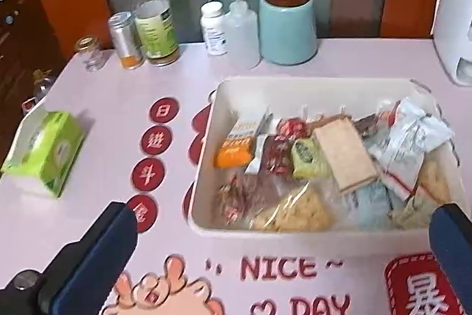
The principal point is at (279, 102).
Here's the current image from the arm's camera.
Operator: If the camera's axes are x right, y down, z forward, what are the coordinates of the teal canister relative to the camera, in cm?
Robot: (1.6, -14.5, 59.8)
